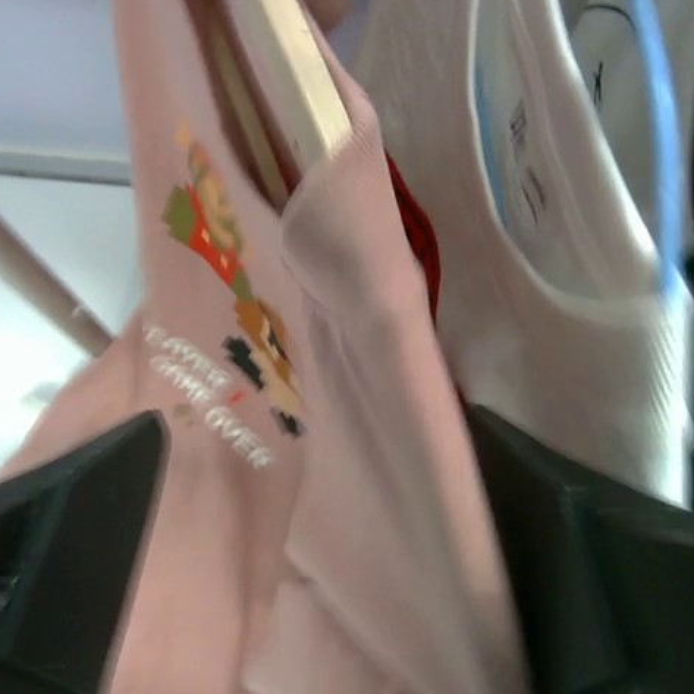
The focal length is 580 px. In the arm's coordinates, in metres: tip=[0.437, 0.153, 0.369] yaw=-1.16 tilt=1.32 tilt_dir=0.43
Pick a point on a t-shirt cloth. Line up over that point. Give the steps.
T-shirt cloth: at (257, 605)
Spot straight below the gripper: (361, 555)
Offset right in the image ~ -0.072 m
Offset up in the image ~ -0.036 m
Image right, in the arm's axes = (cos(yaw), sin(yaw)) = (cos(-1.16), sin(-1.16)) = (0.399, -0.917)
Image up, in the arm's axes = (-sin(yaw), cos(yaw)) = (0.917, 0.399)
Move = offset right * image right + offset up * image up = -0.072 * (0.399, -0.917) + (-0.036) * (0.917, 0.399) = (-0.062, 0.052) m
Target = tip + move = (0.437, 0.153) + (-0.062, 0.052) = (0.375, 0.205) m
Length of the move = sqrt((-0.062)**2 + 0.052**2) = 0.081 m
Lined up before moving (within 0.02 m)? 0.081 >= 0.02, so no
